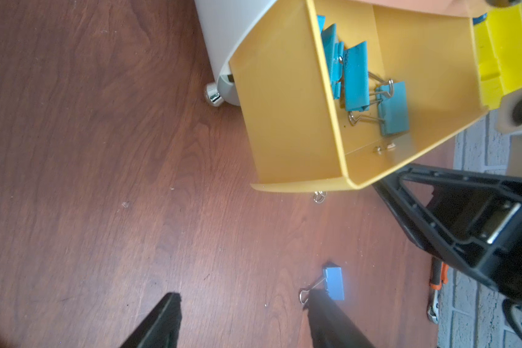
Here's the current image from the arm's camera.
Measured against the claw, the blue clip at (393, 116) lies right.
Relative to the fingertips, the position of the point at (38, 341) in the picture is lower.
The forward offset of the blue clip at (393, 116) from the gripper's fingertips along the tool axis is 16.8 cm.
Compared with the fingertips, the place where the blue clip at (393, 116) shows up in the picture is higher.
